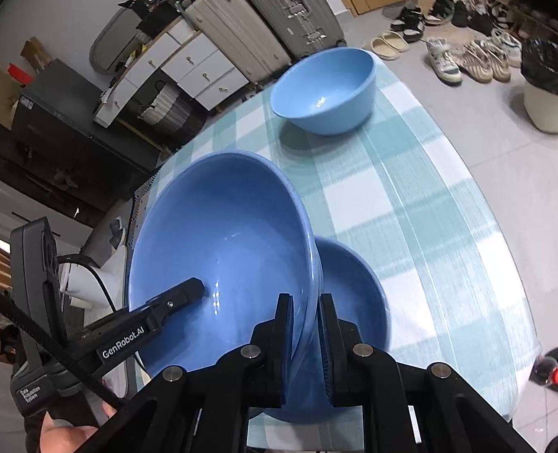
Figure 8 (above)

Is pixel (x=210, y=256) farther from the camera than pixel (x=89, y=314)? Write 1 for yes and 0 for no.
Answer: 0
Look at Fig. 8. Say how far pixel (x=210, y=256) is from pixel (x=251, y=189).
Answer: 7.9 cm
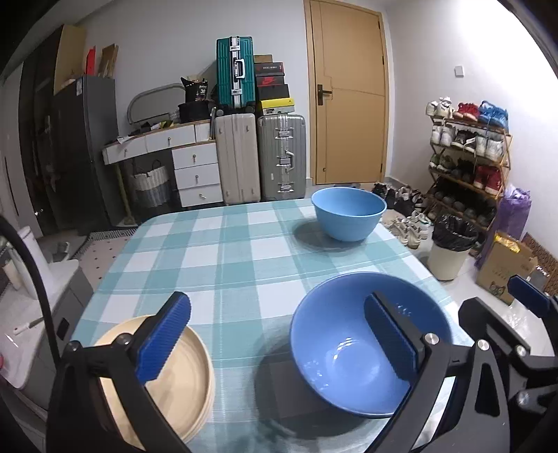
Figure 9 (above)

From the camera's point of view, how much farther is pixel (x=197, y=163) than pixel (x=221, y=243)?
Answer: 98.6 cm
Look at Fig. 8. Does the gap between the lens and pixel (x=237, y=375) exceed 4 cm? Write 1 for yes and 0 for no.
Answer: 1
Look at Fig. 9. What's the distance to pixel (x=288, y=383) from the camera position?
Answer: 20.5 cm
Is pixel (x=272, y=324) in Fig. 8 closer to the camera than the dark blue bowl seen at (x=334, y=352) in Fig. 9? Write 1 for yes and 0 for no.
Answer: 1
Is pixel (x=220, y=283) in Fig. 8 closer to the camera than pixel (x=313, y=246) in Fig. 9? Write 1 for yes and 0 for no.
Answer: 1
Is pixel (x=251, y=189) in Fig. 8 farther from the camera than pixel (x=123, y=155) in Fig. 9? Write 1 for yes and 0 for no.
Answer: 0
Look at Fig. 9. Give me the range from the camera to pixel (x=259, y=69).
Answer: 133.6 cm
